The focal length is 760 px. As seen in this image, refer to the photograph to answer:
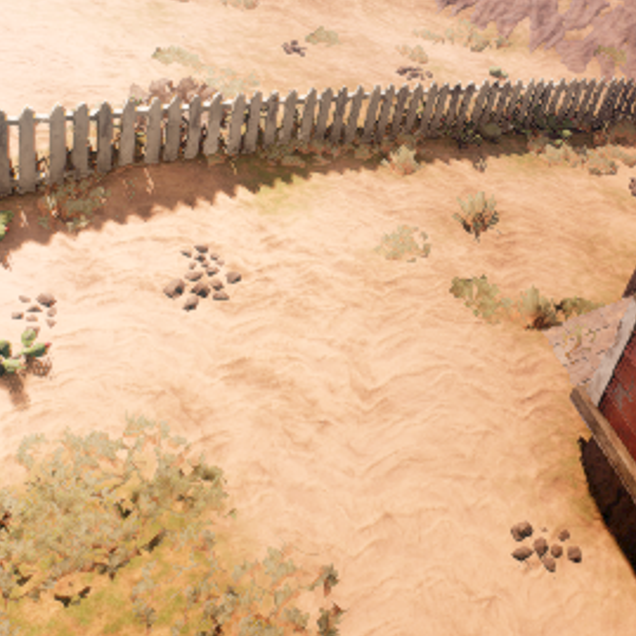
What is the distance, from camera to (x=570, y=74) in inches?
567

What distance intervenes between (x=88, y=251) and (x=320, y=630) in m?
4.42

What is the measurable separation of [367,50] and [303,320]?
292 inches

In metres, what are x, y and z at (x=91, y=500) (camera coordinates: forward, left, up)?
(6.16, 1.52, -1.19)

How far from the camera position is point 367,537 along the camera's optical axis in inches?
247

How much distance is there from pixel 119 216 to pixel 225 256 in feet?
3.98

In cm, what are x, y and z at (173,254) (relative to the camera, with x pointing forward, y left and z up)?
(839, 145, 74)

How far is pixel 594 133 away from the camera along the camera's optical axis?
40.4 ft

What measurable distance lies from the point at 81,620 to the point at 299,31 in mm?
10579

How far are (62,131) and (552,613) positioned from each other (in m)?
6.53

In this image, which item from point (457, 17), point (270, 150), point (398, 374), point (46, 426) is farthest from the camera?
point (457, 17)

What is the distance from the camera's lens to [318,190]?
9.45 metres

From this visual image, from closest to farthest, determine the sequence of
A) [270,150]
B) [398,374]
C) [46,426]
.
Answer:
1. [46,426]
2. [398,374]
3. [270,150]

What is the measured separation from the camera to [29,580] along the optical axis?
225 inches

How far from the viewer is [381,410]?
23.5 feet

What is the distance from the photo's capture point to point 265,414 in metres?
7.00

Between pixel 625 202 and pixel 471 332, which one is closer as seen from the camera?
pixel 471 332

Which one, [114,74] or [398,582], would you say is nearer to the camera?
[398,582]

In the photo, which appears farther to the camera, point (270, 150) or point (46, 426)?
point (270, 150)

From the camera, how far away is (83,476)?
627 cm

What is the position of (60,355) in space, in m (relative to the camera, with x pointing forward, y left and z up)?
(7.14, 2.10, -0.22)

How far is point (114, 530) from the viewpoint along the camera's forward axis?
5.93 meters

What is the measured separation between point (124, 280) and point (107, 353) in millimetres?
990
